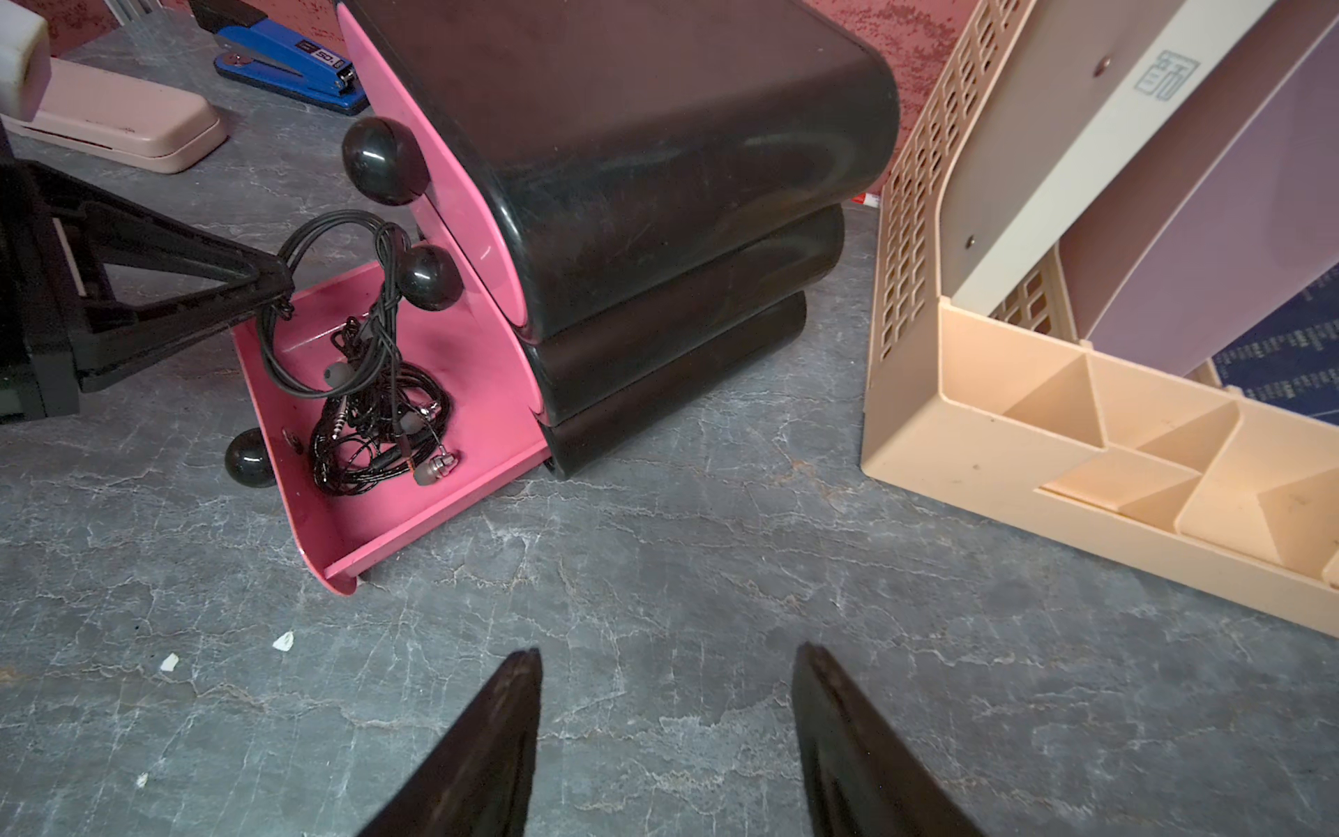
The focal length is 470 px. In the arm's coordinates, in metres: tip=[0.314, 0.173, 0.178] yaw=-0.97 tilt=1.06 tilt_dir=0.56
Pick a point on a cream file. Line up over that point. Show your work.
Cream file: at (1086, 123)
Going straight down, the gripper lands at: (637, 722)
Error right in the picture ≈ 0.172 m
Error up in the picture ≈ 0.189 m
Picture right, in the arm's axes = (cos(yaw), sin(yaw)) = (cos(-0.97), sin(-0.97)) = (0.565, -0.825)
Picture up, in the arm's axes = (-sin(yaw), cos(yaw)) = (0.825, 0.565)
Move = error right · picture right + error up · picture up = 0.172 · (0.565, -0.825) + 0.189 · (0.825, 0.565) = (0.253, -0.035) m
Goal = tip + move = (0.314, 0.173) + (0.253, -0.035) = (0.567, 0.138) m
Distance to move = √(0.253² + (-0.035)²) = 0.255 m
Already lined up (within 0.02 m)? 0.255 ≥ 0.02, so no
